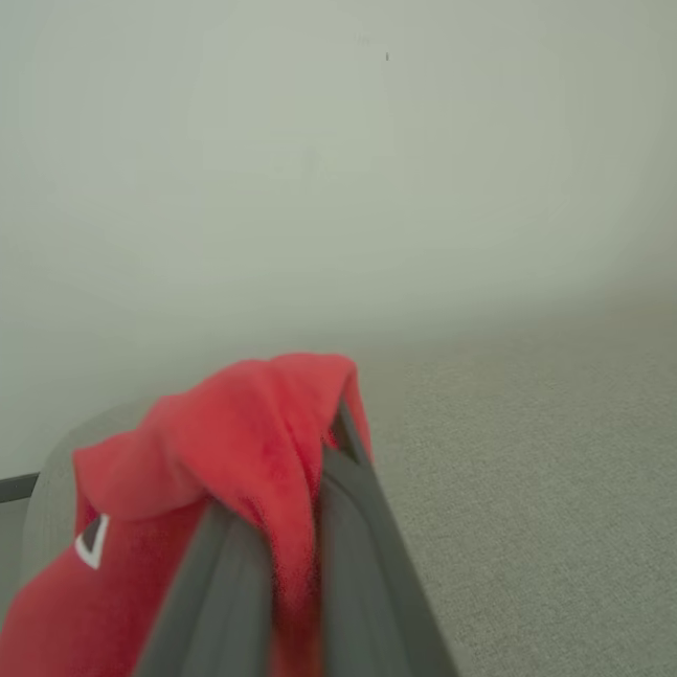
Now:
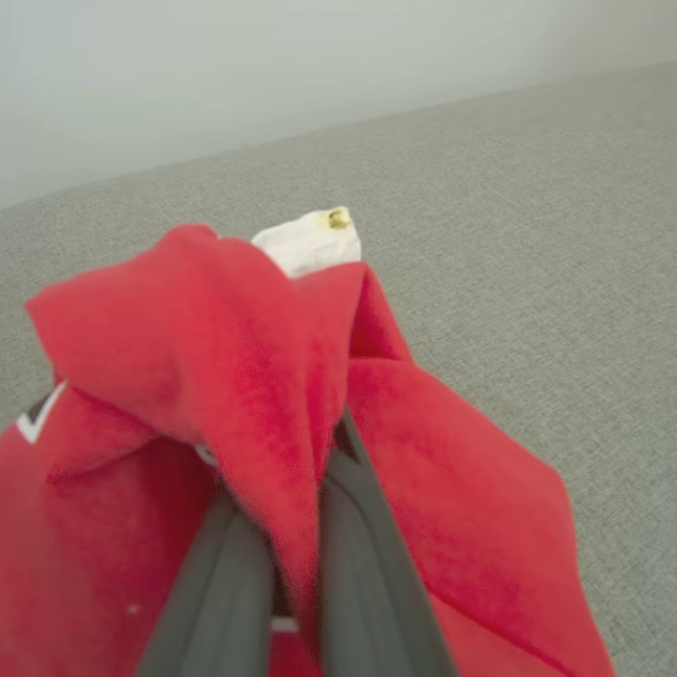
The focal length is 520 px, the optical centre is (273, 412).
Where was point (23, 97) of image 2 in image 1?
[163, 296]
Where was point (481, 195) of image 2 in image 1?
[532, 439]
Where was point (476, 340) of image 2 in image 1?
[516, 582]
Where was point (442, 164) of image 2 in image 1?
[499, 405]
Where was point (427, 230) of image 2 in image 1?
[482, 470]
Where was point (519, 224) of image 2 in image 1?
[563, 472]
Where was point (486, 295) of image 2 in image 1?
[528, 539]
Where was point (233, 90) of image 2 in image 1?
[329, 295]
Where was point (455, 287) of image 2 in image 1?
[502, 528]
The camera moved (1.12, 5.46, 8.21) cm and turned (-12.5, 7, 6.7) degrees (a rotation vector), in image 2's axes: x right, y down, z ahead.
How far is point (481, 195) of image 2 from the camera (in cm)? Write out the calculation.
Same point in image 1: (532, 439)
Lens distortion: small
With the camera's turn undone = (532, 439) rotated by (12.5, -7, -6.7) degrees = (456, 300)
Disparity in y = 300 − 195 = 105 px
Pixels from centre = 300 − 412 = -112 px
Depth = (focal length × move down − pixels from centre × move ahead) ÷ disparity = (520 × 5.46 − (-112) × 8.21) ÷ 105 = (2839.2 − (-919.52)) ÷ 105 = 3758.72 ÷ 105 = 35.8 cm
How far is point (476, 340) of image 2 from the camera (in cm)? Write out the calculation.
Same point in image 1: (516, 582)
Lens distortion: small
With the camera's turn undone = (516, 582) rotated by (12.5, -7, -6.7) degrees = (445, 435)
Disparity in y = 435 − 340 = 95 px
Pixels from centre = 435 − 412 = 23 px
Depth = (focal length × move down − pixels from centre × move ahead) ÷ disparity = (520 × 5.46 − 23 × 8.21) ÷ 95 = (2839.2 − 188.83) ÷ 95 = 2650.37 ÷ 95 = 27.9 cm
